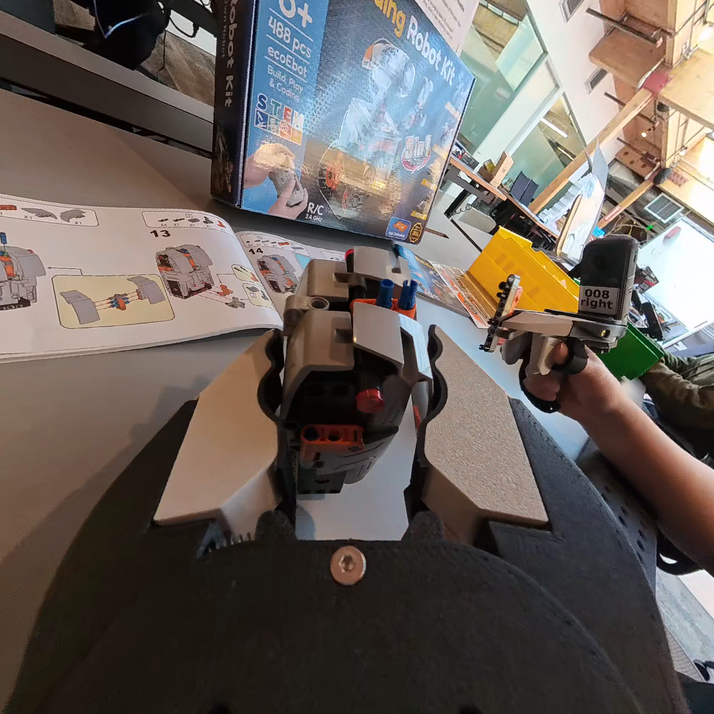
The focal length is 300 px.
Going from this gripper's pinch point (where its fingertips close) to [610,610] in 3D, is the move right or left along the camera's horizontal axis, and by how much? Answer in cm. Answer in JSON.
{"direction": "right", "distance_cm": 4.1}

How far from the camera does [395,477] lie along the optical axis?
21.1 centimetres

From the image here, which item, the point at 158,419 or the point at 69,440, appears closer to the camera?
the point at 69,440

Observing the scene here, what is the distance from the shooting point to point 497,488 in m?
0.066

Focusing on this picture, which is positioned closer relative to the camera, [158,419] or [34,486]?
[34,486]

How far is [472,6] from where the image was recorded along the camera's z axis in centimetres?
42.3

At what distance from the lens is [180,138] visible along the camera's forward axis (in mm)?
347

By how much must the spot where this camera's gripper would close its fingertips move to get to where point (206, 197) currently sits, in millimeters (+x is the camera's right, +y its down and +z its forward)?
(-150, -145, 147)

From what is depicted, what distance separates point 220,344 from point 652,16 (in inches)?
299.38

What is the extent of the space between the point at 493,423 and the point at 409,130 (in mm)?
414

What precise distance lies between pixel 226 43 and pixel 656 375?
50.11 inches

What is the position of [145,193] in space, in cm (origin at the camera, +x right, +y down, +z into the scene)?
(-18.0, -13.9, 25.6)

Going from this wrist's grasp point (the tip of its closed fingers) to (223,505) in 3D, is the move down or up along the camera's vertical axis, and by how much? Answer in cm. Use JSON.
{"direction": "down", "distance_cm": 4.6}

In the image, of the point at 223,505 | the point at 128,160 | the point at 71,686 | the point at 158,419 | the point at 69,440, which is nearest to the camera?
the point at 71,686

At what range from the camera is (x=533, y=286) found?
56.8cm

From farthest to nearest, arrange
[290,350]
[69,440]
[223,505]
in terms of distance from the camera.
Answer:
[69,440]
[290,350]
[223,505]

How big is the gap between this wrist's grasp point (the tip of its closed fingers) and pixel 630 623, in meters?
0.127

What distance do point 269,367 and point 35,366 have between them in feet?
0.412

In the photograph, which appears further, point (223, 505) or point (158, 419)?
point (158, 419)

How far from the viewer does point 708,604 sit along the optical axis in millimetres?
1758

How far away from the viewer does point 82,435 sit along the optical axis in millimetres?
134

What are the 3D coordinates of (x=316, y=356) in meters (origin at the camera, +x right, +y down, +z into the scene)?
(-0.012, 0.000, 0.088)

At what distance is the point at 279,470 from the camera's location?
2.83 inches

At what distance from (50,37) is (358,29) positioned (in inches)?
13.70

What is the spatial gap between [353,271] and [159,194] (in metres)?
0.250

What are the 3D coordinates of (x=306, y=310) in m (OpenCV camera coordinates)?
(-0.018, -0.017, 0.106)

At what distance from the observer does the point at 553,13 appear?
4.266m
